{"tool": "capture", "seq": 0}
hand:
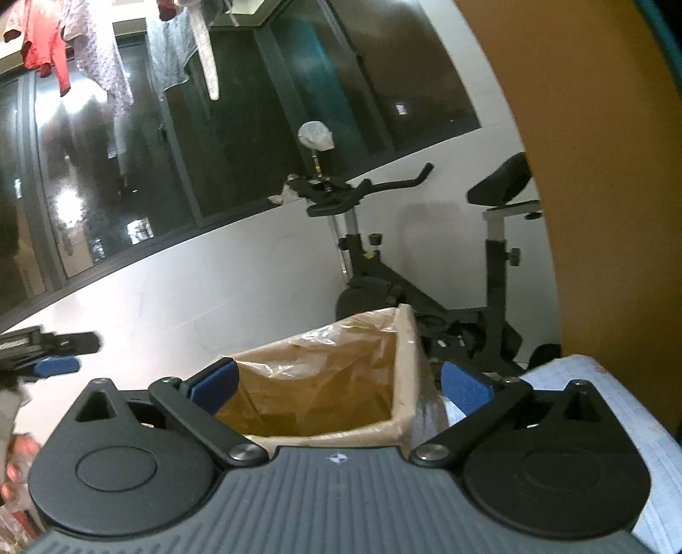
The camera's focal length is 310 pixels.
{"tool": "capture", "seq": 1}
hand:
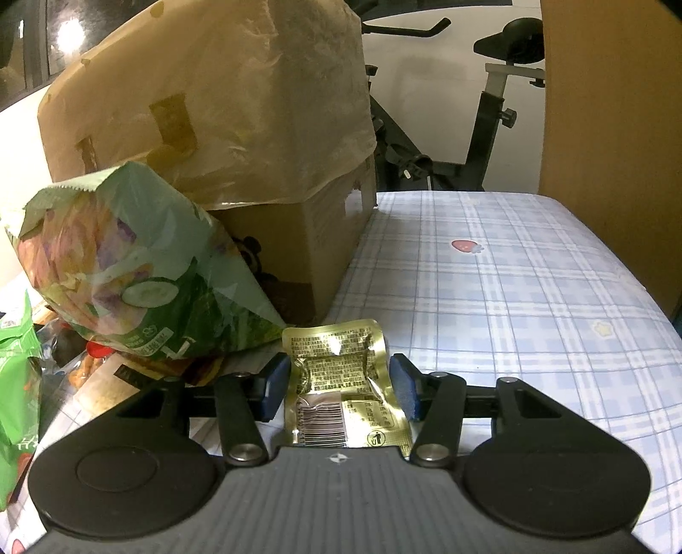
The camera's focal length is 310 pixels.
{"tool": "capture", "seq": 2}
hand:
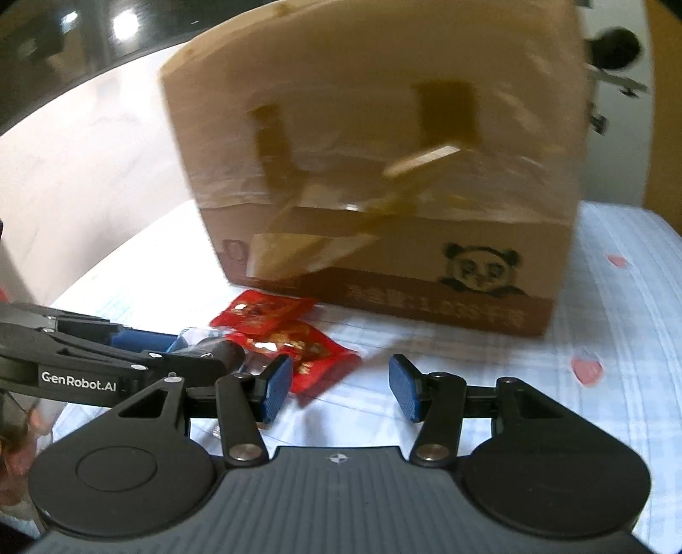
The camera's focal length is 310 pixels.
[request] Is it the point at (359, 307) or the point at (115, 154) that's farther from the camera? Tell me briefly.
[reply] The farther one is the point at (115, 154).
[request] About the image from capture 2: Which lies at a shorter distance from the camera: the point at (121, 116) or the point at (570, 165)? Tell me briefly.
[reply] The point at (570, 165) is in front.
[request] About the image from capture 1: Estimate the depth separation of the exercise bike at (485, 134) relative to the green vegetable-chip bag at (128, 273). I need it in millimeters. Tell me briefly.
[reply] Estimated 618 mm.
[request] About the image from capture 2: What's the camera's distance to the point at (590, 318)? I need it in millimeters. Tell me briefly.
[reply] Approximately 182 mm.
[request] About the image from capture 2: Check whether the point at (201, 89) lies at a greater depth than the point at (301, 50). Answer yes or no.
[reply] yes
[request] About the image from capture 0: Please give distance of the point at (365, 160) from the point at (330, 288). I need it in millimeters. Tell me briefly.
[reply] About 670 mm apart.
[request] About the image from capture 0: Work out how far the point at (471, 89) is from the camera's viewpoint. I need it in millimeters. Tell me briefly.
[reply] I'd say 885 mm.
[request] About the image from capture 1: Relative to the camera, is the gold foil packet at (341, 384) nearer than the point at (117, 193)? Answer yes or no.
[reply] no
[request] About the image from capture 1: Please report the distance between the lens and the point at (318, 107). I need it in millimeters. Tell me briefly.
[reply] About 157 mm from the camera.
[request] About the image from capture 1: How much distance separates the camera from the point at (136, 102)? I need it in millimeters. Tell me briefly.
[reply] 138 mm, roughly.
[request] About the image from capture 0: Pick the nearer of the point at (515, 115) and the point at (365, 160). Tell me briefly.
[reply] The point at (515, 115) is nearer.
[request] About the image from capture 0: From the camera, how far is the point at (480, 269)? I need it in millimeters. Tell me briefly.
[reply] Looks like 1154 mm.
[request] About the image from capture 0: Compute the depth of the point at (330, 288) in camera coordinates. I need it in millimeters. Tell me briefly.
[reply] The depth is 1594 mm.
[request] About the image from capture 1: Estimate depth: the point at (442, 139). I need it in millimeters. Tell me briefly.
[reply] Its depth is about 1096 mm.
